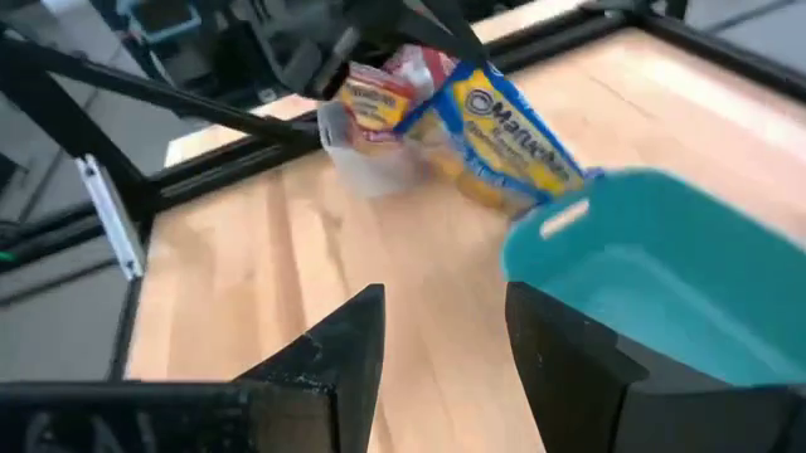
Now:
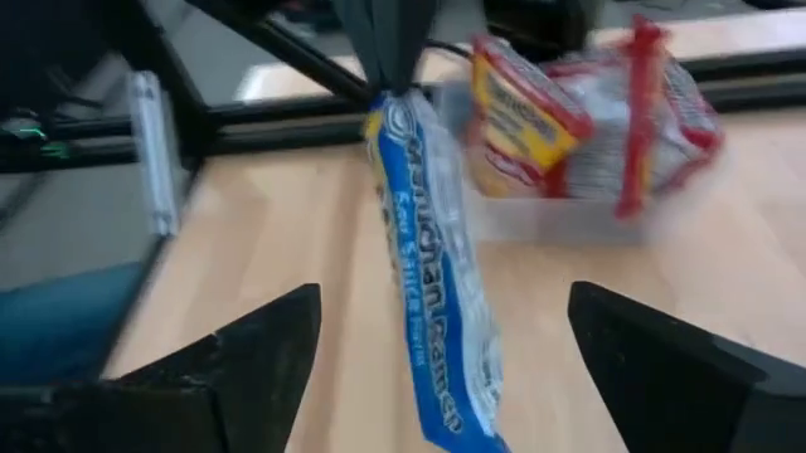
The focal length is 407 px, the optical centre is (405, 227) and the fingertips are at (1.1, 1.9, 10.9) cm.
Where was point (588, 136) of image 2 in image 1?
[414, 94]
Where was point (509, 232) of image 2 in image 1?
[393, 180]
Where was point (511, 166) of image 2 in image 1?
[379, 135]
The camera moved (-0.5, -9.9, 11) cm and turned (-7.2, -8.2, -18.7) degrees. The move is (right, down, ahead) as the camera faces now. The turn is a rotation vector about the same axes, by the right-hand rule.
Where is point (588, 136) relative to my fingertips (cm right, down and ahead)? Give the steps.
Same point in image 1: (414, 94)
Lens distortion: small
Corrected for the turn = (414, 94) rotated by (7.2, 8.2, 18.7) degrees = (528, 53)
Shift in y = 53 - 136 = -83 px
Pixels from centre = 53 - 227 = -174 px
Depth = (focal length × move down - pixels from centre × move ahead) / shift = (407 × (-9.9) - (-174) × 11) / (-83) = (-4029.3 - (-1914)) / (-83) = -2115.3 / (-83) = 25.5 cm
Right of the camera ≈ 11.6 cm
Down from the camera ≈ -5.8 cm
Offset = (right, down, depth) - fingertips = (11.6, -5.8, 25.5) - (1.1, 1.9, 10.9) = (10.5, -7.7, 14.6) cm
Is that point where the fingertips would close? no
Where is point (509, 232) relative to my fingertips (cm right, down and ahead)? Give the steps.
Same point in image 1: (393, 180)
Lens distortion: small
Corrected for the turn = (393, 180) rotated by (7.2, 8.2, 18.7) degrees = (476, 136)
Shift in y = 136 - 232 = -96 px
Pixels from centre = 136 - 227 = -91 px
Depth = (focal length × move down - pixels from centre × move ahead) / shift = (407 × (-9.9) - (-91) × 11) / (-96) = (-4029.3 - (-1001)) / (-96) = -3028.3 / (-96) = 31.5 cm
Right of the camera = (x - centre x) × depth / focal length = (509 - 405) × 31.5 / 407 = 8.0 cm
Down from the camera = (y - centre y) × depth / focal length = (232 - 227) × 31.5 / 407 = 0.4 cm
Offset = (right, down, depth) - fingertips = (8.0, 0.4, 31.5) - (1.1, 1.9, 10.9) = (6.9, -1.5, 20.6) cm
Is that point where the fingertips would close? no
